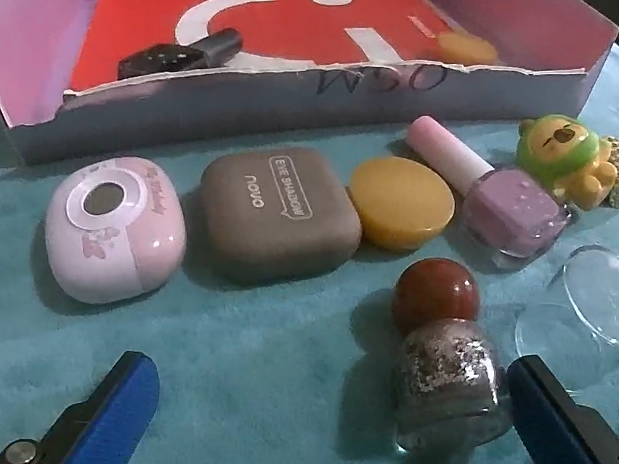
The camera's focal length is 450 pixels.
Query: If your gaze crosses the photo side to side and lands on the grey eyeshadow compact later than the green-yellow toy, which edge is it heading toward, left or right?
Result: left
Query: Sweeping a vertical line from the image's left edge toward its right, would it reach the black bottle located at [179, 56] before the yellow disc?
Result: yes
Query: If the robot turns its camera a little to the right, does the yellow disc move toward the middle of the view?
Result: yes
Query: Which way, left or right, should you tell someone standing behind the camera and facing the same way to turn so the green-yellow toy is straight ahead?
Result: right
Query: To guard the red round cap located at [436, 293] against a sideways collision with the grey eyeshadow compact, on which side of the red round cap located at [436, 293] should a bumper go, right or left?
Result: left
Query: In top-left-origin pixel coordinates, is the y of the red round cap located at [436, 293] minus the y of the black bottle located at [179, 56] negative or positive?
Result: positive
